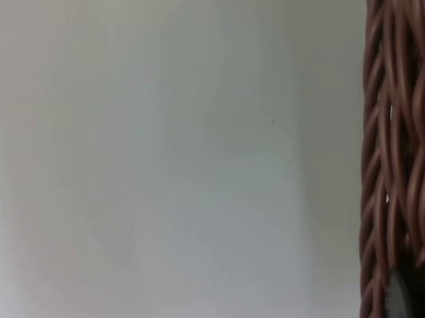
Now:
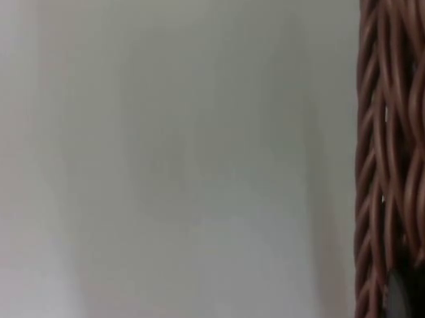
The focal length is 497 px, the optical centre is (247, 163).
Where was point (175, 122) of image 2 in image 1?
[264, 46]
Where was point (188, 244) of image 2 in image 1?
[269, 137]
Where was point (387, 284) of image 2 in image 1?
on the gripper
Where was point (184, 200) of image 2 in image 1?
[268, 105]
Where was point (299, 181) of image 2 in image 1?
[349, 102]
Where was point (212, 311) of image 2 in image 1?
[283, 189]
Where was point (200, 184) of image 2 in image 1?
[279, 94]
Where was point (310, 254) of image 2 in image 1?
[354, 159]
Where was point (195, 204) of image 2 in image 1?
[275, 109]
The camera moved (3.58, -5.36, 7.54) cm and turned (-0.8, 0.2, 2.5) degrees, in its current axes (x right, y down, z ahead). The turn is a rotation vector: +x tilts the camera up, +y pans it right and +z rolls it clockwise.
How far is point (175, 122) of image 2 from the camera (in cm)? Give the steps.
Same point in image 1: (264, 46)
Lens distortion: small
Without the rotation = (264, 46) rotated by (0.8, -0.2, -2.5) degrees = (257, 38)
Disparity in y = 38 − 122 = -84 px
Pixels from centre = 38 − 163 = -125 px
Depth = (focal length × move down − pixels from centre × move ahead) / disparity = (497 × (-5.36) − (-125) × 7.54) / (-84) = (-2663.92 − (-942.5)) / (-84) = -1721.42 / (-84) = 20.5 cm
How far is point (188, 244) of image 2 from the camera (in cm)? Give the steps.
Same point in image 1: (269, 137)
Lens distortion: small
Without the rotation = (269, 137) rotated by (0.8, -0.2, -2.5) degrees = (266, 129)
Disparity in y = 129 − 244 = -115 px
Pixels from centre = 129 − 163 = -34 px
Depth = (focal length × move down − pixels from centre × move ahead) / disparity = (497 × (-5.36) − (-34) × 7.54) / (-115) = (-2663.92 − (-256.36)) / (-115) = -2407.56 / (-115) = 20.9 cm
